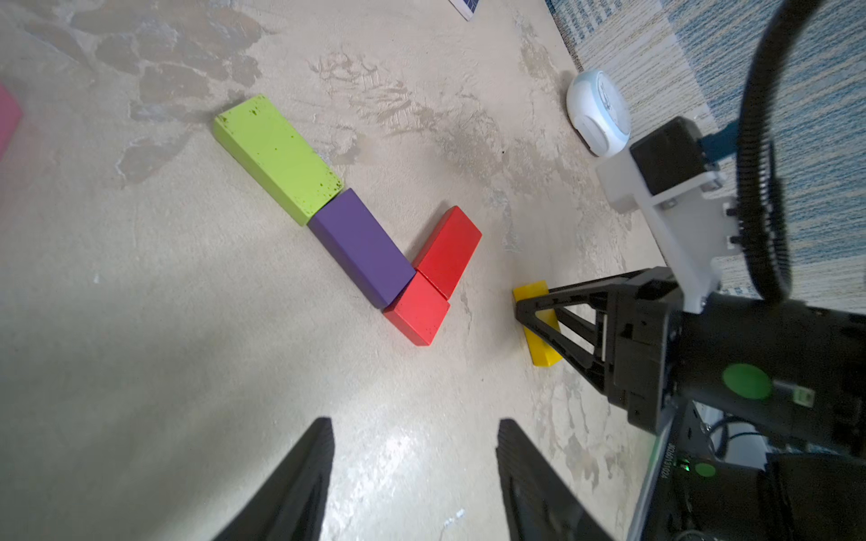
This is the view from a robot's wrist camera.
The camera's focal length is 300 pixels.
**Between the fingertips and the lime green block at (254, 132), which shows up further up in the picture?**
the lime green block at (254, 132)

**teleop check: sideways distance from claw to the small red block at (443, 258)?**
right by 1.5 centimetres

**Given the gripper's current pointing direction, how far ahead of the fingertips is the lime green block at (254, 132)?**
~10.2 centimetres

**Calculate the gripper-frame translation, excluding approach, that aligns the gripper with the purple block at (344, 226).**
left by 4.2 centimetres; up by 3.0 centimetres

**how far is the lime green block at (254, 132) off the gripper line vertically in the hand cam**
up by 7.4 centimetres

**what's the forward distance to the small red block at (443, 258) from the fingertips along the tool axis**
~11.8 centimetres

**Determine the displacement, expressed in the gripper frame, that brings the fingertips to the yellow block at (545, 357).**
right by 9.8 centimetres; down by 8.0 centimetres; forward by 11.7 centimetres

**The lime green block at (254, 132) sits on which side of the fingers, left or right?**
left

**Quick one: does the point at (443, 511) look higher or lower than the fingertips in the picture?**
lower

